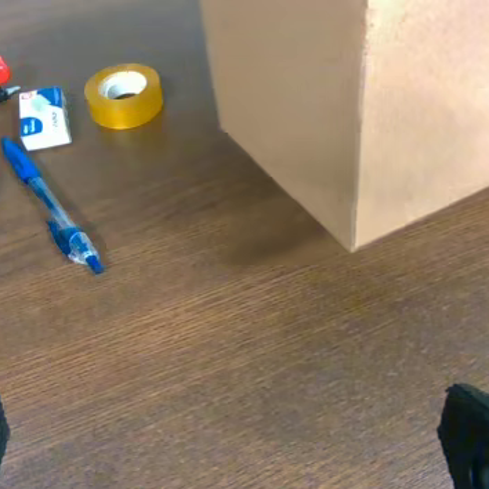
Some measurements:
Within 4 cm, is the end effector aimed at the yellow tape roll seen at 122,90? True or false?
False.
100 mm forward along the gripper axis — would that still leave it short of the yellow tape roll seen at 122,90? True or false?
True.
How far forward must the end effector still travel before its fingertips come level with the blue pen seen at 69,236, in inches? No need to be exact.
Approximately 6 in.
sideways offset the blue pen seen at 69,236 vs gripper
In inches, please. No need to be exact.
Left by 4 in.
